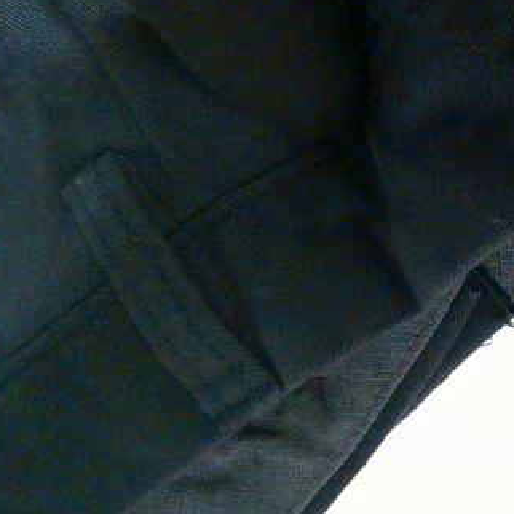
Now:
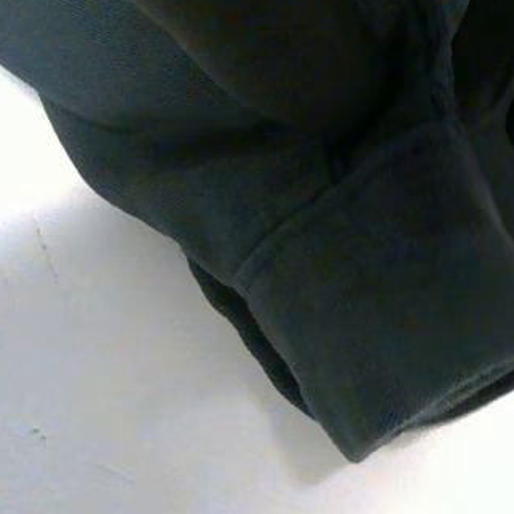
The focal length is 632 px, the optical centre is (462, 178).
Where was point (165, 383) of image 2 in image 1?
out of view
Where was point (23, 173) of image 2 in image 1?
out of view
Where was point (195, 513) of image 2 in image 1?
out of view
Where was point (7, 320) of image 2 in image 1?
out of view
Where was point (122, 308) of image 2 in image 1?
out of view
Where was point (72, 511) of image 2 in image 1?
out of view
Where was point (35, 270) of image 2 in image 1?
out of view
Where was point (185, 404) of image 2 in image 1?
out of view
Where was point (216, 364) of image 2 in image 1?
out of view
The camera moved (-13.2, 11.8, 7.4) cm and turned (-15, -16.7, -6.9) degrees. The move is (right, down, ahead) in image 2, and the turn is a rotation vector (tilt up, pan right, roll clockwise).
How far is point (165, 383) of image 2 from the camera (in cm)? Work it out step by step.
In image 1: out of view, so can't triangulate
Depth by eye ≈ 25.1 cm
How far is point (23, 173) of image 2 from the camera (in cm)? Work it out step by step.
In image 1: out of view, so can't triangulate
Depth by eye ≈ 25.4 cm
